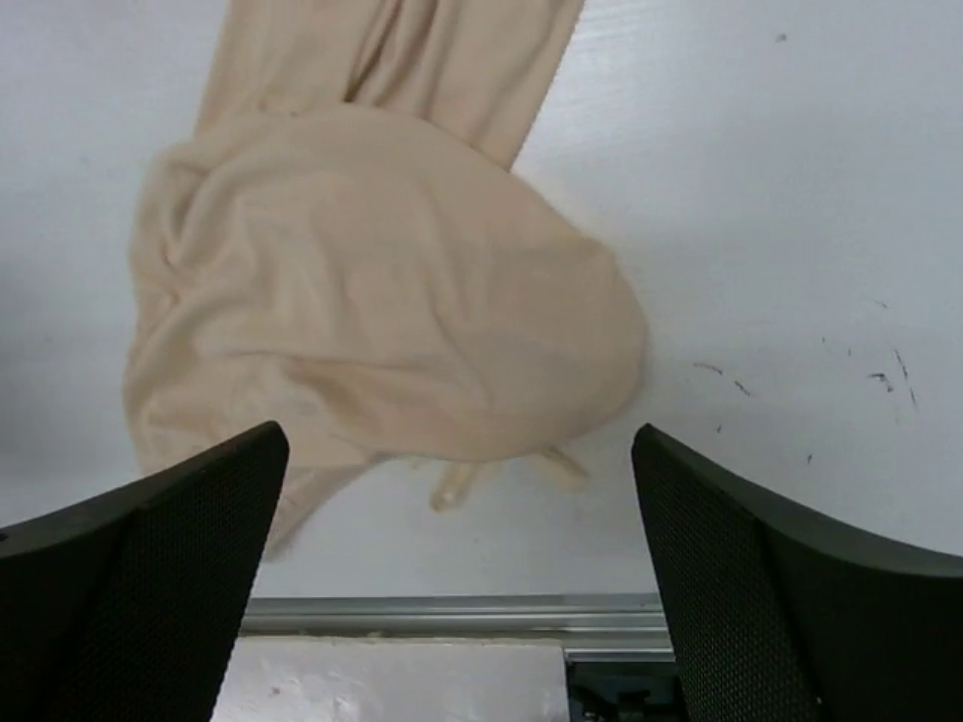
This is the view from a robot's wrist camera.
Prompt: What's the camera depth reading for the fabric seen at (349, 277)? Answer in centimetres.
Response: 33.7 centimetres

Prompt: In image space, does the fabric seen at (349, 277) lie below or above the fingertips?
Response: above

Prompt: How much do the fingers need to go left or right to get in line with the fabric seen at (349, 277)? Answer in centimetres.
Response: 7.0 centimetres left

